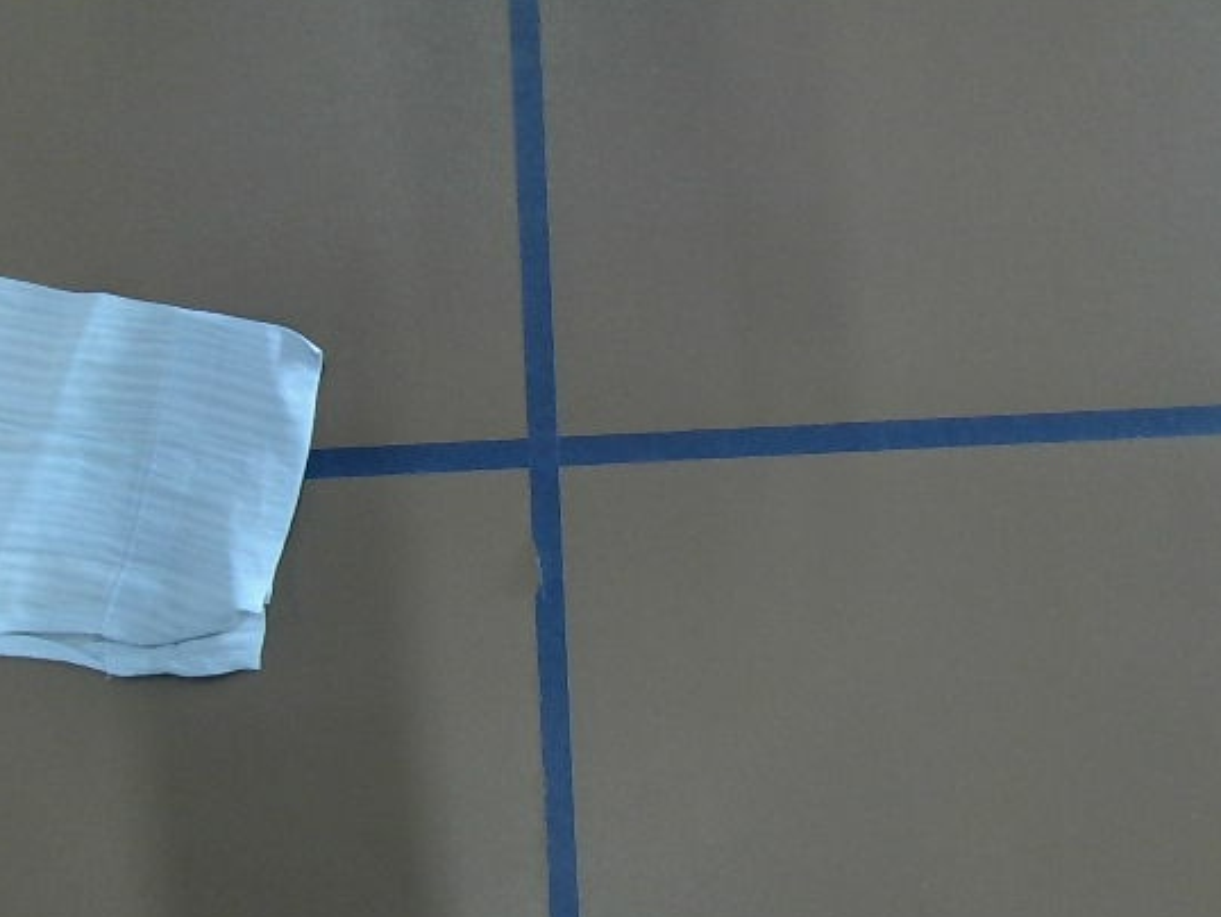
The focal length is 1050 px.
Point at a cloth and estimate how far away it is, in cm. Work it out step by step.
Pixel: (85, 457)
Edge pixels: (44, 657), (97, 293)
Span in the image = sqrt((97 - 44)^2 + (657 - 293)^2) = 368 px
Physical span ≈ 12.0 cm
Distance = focal length * physical span / span in the image = 1050 * 12.0 / 368 = 34.2 cm
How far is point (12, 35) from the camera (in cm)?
34.5
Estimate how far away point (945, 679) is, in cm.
35.4
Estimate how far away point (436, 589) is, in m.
0.35
